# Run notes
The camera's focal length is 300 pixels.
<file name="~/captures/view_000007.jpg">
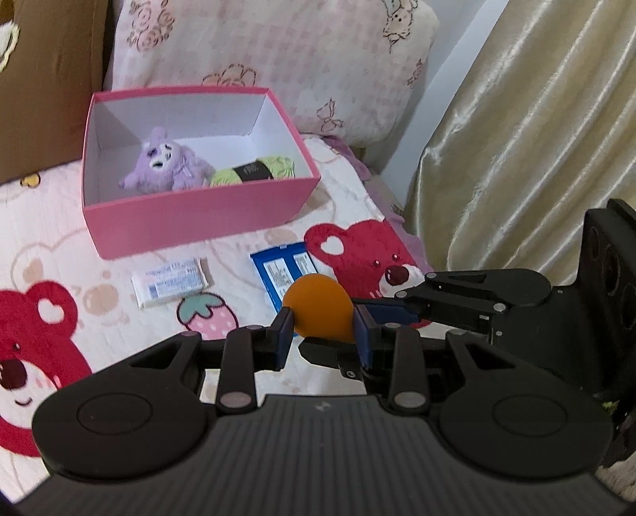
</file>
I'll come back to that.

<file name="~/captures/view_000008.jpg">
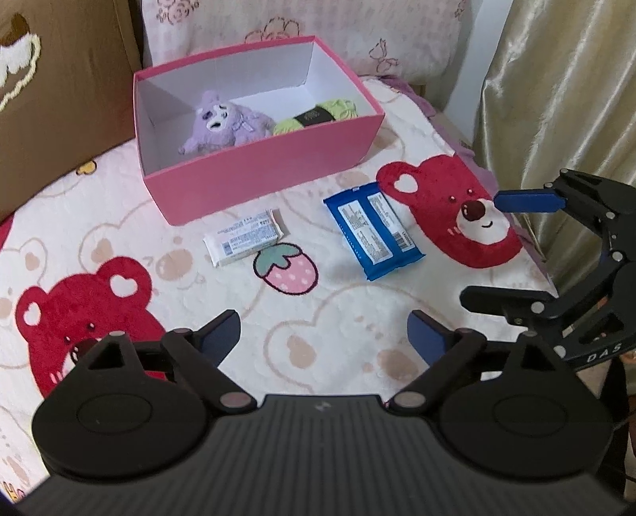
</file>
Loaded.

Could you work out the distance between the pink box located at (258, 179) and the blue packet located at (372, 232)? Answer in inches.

I'd say 6.0 in.

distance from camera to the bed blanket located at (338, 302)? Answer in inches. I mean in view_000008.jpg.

Roughly 13.3 in from the viewpoint.

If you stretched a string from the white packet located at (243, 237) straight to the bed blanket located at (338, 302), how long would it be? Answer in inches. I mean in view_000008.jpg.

About 5.2 in, straight-line.

